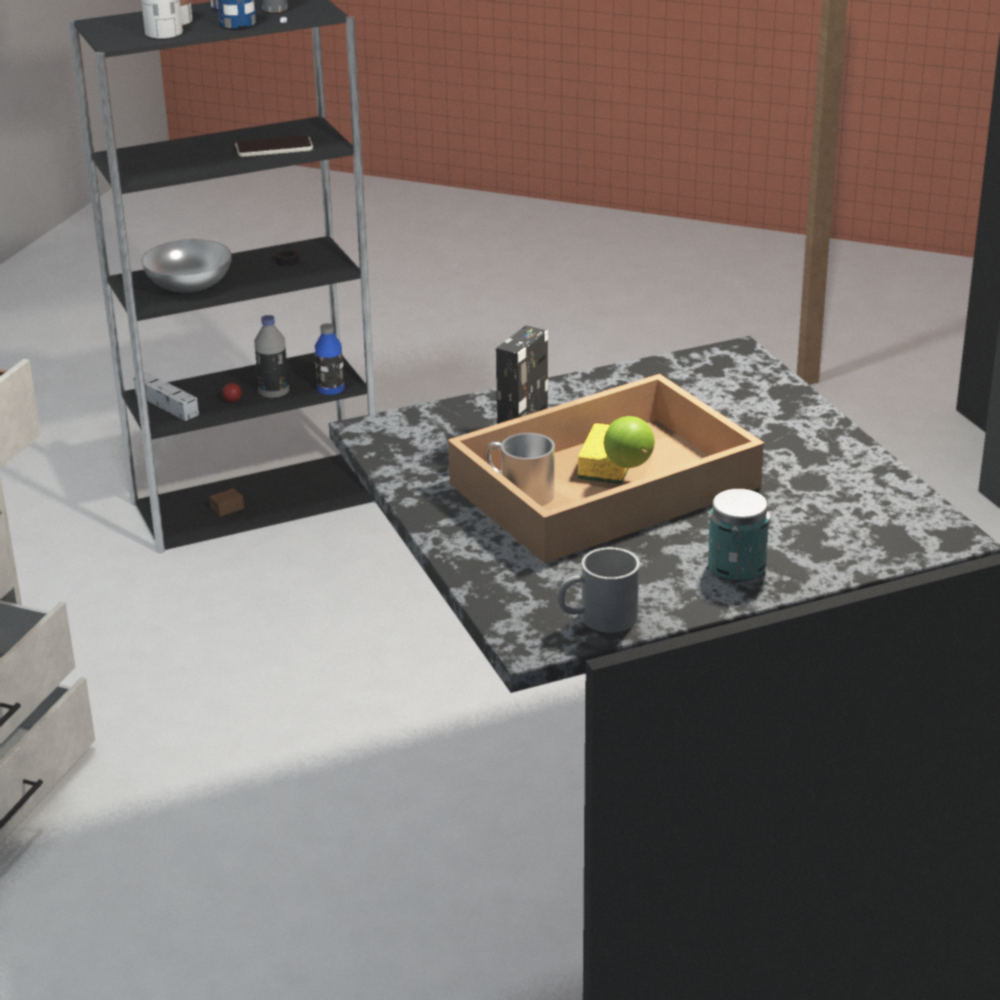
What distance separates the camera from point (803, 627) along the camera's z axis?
2.312m

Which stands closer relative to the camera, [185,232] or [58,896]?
[58,896]

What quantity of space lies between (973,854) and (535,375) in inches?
37.07

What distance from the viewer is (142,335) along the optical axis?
5.427 meters

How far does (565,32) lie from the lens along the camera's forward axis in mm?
5914

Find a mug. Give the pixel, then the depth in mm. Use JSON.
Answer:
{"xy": [606, 590], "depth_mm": 2575}

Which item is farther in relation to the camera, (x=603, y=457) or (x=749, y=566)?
(x=603, y=457)

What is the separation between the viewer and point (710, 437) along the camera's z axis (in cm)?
298.1

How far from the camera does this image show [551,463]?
9.383 feet

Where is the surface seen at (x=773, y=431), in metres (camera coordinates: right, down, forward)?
(0.423, -0.106, 3.068)

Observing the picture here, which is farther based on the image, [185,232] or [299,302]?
[185,232]

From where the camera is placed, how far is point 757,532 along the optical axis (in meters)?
2.668

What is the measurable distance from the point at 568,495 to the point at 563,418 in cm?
14.6

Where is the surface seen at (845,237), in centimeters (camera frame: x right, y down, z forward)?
(102.8, -78.1, 590.1)

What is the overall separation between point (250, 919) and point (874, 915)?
4.120 feet

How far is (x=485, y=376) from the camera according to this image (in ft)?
17.017

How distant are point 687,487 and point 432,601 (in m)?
1.521

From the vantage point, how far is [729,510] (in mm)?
2666
